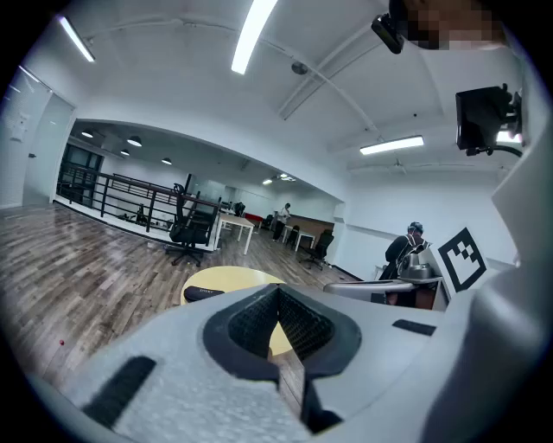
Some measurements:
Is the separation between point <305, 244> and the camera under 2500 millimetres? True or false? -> false
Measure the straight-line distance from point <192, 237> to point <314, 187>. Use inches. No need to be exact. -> Roughly 124 inches in a straight line.
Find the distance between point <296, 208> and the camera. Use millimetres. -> Depth: 6247 millimetres.
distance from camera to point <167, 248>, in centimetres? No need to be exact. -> Estimated at 185 centimetres.
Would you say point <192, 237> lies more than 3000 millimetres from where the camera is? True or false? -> false
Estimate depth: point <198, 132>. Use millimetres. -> Its depth is about 2101 millimetres.
